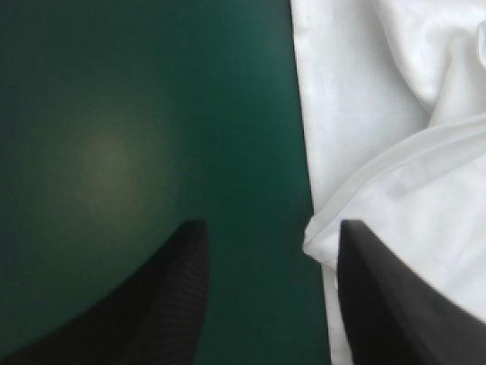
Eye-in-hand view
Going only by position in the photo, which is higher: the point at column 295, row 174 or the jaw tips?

In the photo, the point at column 295, row 174 appears higher than the jaw tips.

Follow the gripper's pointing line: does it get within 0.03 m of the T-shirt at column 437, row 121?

No.

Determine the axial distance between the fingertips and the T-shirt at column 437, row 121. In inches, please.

It's 4.4 in.

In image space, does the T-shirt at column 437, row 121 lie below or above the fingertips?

The T-shirt at column 437, row 121 appears above the fingertips in the picture.

